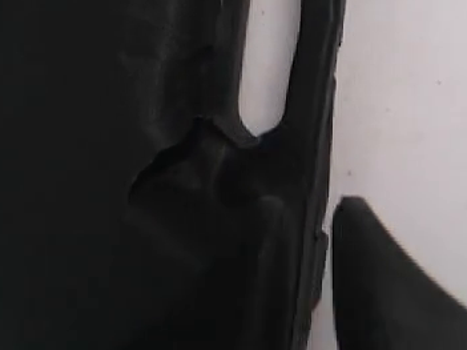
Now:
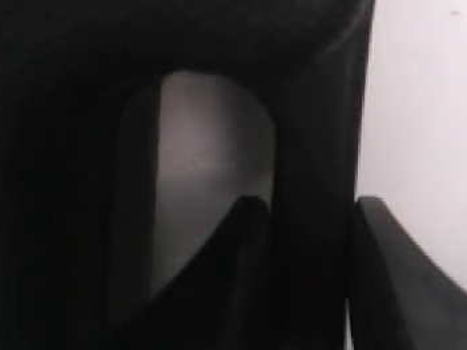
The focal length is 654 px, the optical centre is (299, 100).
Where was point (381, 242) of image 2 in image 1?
on the gripper
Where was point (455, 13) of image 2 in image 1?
out of view
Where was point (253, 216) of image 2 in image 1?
on the gripper
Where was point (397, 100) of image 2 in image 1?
out of view
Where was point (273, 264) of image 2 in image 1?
on the gripper
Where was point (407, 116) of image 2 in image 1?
out of view
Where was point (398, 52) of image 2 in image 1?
out of view
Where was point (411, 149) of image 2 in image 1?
out of view
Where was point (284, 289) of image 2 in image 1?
on the gripper
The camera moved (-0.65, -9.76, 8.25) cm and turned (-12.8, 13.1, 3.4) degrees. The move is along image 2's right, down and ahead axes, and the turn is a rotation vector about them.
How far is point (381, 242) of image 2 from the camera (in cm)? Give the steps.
In image 1: it moves with the camera, so can't triangulate
Depth ≈ 9.6 cm
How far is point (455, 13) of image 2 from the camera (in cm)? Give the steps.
In image 1: out of view, so can't triangulate
Depth ≈ 13.6 cm
